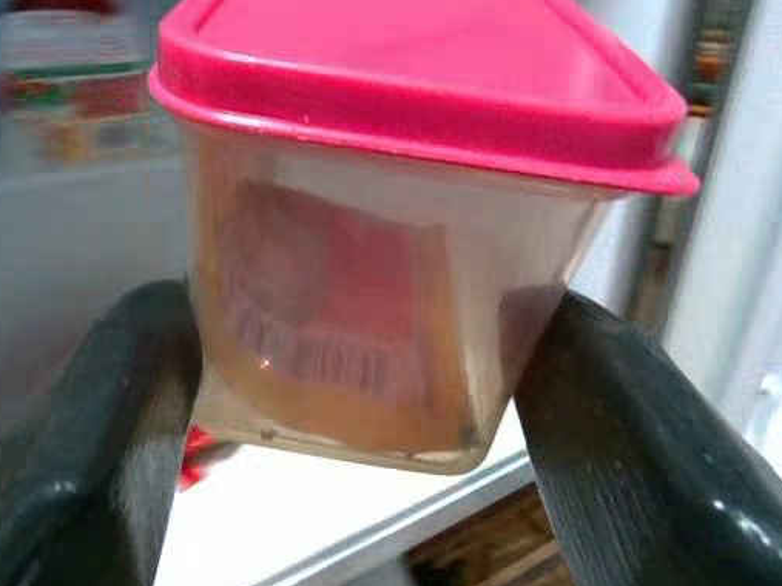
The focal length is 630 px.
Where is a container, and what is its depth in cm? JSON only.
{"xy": [415, 130], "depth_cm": 6.4}
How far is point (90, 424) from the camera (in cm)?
6.1
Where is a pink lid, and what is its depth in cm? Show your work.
Pixel: (337, 45)
Opposite edges: (164, 19), (678, 95)
Apparent size = √((678 - 164)² + (95 - 19)²) = 520 px
Real size ≈ 5.8 cm
Distance from the camera = focal length × real size / apparent size = 630 × 5.8 / 520 = 7.0 cm
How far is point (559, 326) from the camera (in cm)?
8.5
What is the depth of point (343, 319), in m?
0.088
